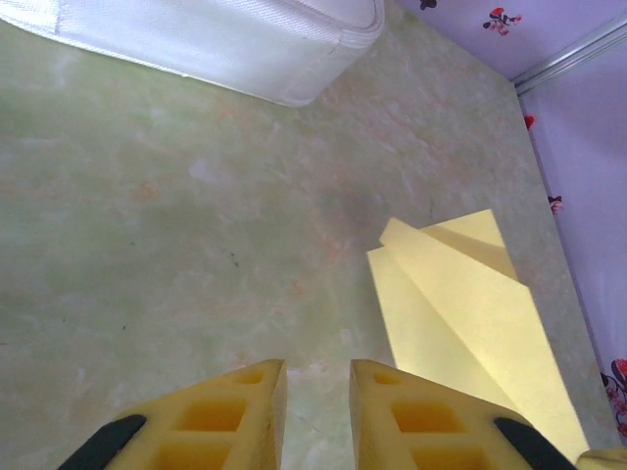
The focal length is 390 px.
gripper has to go right for the thin yellow paper sheet at pixel (456, 263)? Write 1 for yes and 0 for no. 1
Going 20cm along the direction the fingers point: short of the thin yellow paper sheet at pixel (456, 263) still? Write 1 for yes and 0 for no. 0
